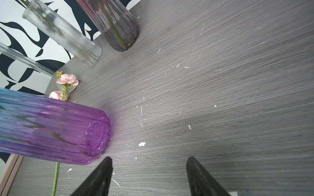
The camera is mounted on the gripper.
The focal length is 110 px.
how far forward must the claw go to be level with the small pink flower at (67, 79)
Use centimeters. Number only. 32.3
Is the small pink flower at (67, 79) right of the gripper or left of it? left
